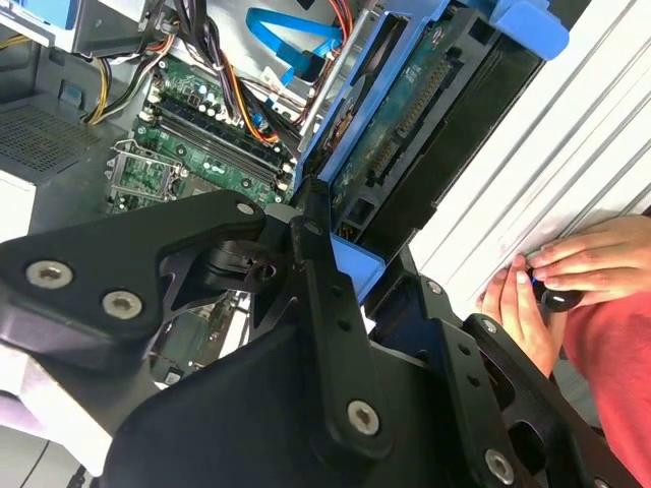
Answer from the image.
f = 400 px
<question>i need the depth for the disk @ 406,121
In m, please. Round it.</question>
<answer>Depth: 0.11 m.</answer>
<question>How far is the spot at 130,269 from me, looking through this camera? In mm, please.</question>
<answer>Roughly 75 mm.</answer>
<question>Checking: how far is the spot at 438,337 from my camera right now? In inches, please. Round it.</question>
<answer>Somewhere near 4 in.</answer>
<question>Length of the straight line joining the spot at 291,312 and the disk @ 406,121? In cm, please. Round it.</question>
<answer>Straight line: 6 cm.</answer>
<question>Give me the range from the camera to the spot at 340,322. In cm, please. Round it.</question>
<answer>Roughly 8 cm.</answer>
